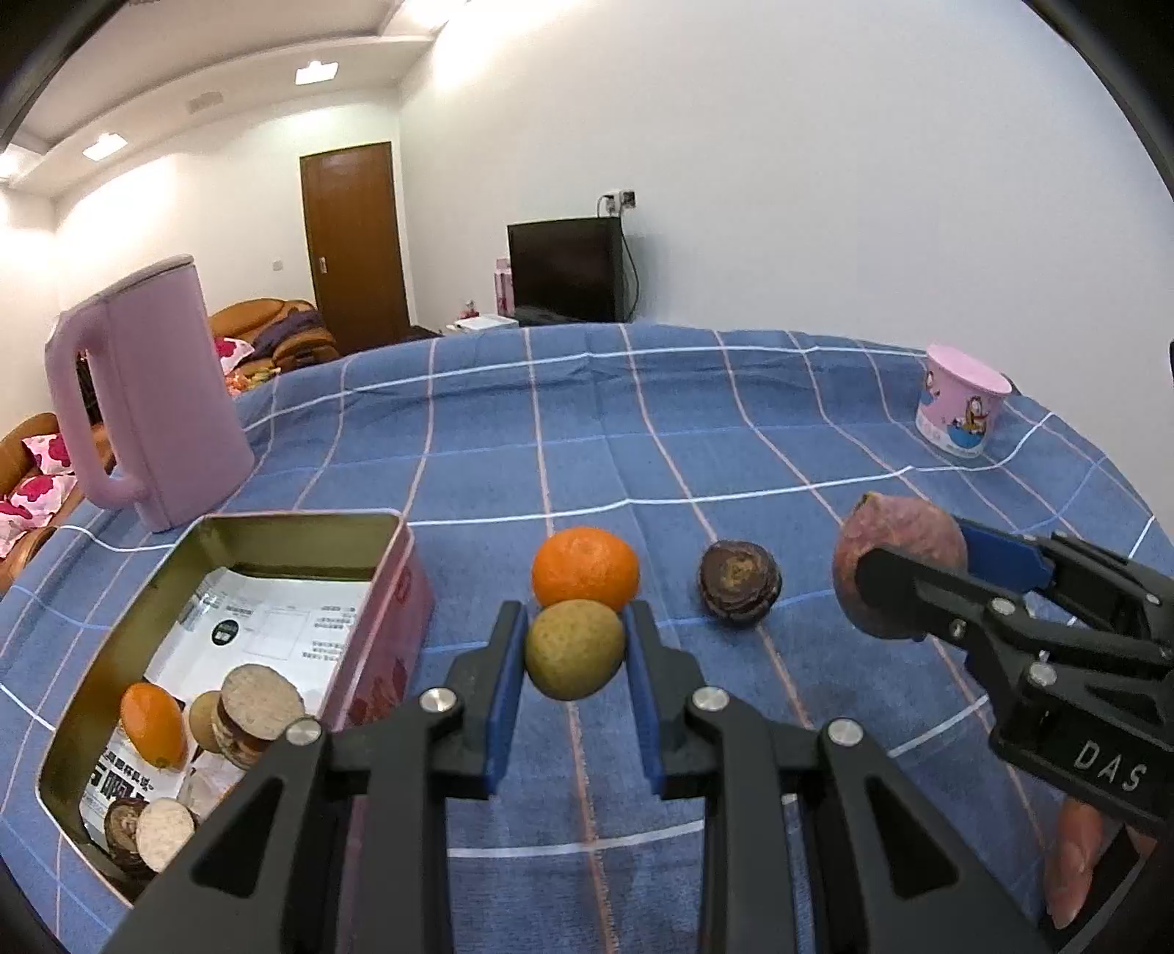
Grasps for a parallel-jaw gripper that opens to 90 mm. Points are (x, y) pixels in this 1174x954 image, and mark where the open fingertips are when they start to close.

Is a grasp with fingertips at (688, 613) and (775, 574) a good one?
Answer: Yes

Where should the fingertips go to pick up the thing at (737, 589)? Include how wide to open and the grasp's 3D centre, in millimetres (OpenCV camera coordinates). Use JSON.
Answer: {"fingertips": [[682, 550], [790, 644]], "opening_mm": 75, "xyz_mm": [74, 43, 196]}

